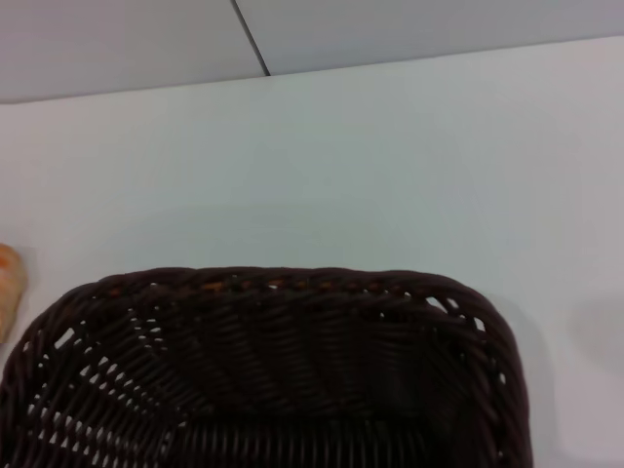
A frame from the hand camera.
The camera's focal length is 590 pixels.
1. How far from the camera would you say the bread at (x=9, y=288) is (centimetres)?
approx. 37.9 centimetres
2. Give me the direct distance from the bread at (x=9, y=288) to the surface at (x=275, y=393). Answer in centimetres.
approx. 19.8 centimetres
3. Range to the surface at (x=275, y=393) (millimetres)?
approx. 297 millimetres
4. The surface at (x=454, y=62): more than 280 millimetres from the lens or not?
yes
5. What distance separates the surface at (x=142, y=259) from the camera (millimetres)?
approx. 379 millimetres
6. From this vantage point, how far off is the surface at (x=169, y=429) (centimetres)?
approx. 31.7 centimetres
